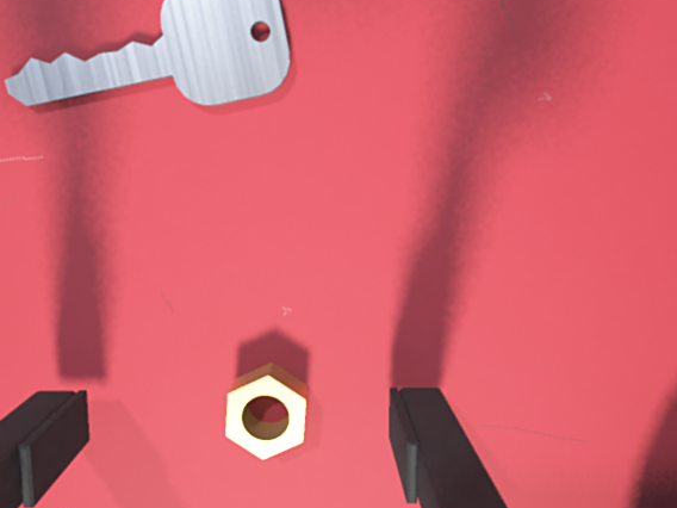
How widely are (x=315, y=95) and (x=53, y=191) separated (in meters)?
0.059

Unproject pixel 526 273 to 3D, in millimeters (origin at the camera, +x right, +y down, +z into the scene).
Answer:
(40, 4, 126)

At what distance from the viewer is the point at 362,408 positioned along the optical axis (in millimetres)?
131

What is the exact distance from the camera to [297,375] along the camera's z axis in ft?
0.424

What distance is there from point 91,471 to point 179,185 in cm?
6.9

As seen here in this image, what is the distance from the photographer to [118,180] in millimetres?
122

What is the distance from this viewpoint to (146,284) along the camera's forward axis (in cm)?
12.6

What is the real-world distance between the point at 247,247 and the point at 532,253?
61 mm

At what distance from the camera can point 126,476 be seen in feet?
0.438

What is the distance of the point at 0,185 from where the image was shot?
0.122 metres

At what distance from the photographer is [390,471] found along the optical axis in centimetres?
13.3

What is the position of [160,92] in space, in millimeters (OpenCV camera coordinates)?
(-37, -33, 119)

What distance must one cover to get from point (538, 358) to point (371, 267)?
42mm

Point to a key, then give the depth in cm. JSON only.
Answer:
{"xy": [185, 50], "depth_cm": 11.4}

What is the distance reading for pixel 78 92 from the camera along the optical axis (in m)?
0.116

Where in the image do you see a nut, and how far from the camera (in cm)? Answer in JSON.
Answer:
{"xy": [258, 429], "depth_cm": 12.7}
